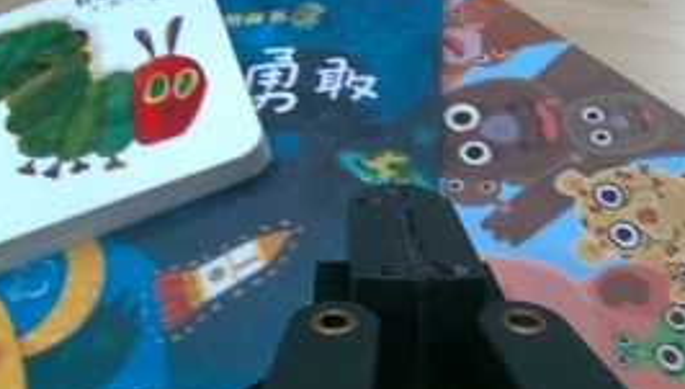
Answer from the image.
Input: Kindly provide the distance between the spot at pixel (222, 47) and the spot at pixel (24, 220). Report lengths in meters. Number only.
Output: 0.087
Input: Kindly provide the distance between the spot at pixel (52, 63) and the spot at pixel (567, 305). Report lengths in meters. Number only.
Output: 0.197
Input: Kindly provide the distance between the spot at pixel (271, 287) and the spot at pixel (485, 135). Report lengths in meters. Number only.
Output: 0.085
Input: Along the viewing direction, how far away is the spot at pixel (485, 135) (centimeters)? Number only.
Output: 18.2
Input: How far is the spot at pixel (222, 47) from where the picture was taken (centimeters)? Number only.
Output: 20.2
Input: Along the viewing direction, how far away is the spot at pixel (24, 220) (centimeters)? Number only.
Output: 16.6
